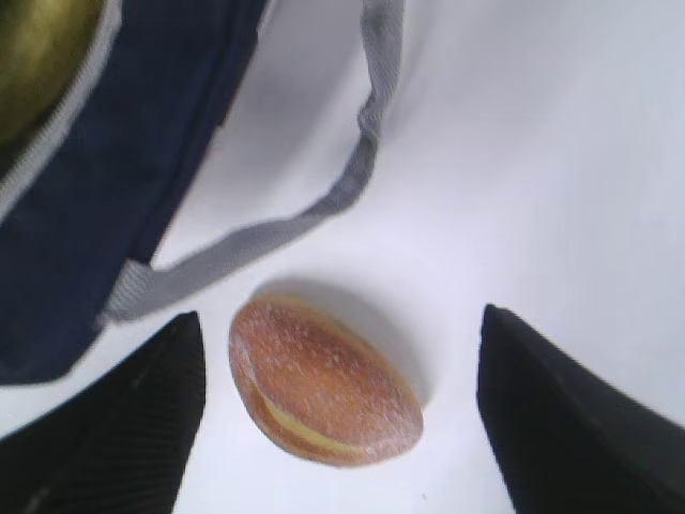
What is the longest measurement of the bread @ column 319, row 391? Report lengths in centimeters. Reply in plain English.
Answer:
Estimated 10.8 cm.
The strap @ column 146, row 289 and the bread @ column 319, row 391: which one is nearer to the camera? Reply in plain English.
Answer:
The strap is nearer the lens.
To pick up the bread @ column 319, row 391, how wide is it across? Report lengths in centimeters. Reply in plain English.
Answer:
Best guess: 6.6 cm.
